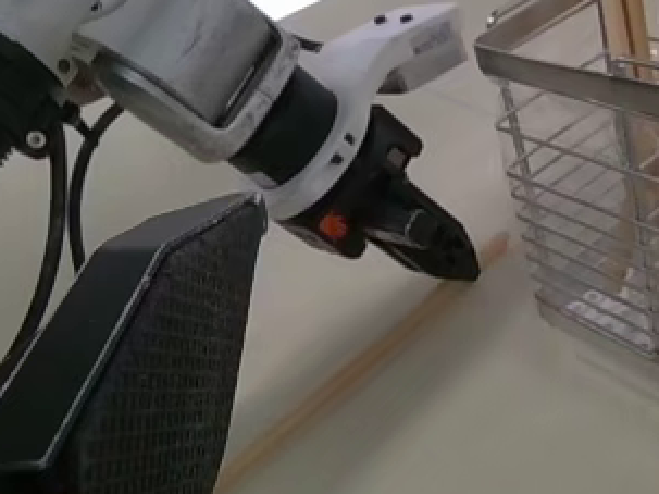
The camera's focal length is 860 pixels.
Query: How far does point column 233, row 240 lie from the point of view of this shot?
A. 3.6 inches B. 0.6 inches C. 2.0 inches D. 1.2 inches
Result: A
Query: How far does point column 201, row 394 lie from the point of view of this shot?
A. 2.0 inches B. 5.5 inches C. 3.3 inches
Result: C
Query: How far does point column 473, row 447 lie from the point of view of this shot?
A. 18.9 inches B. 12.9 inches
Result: B
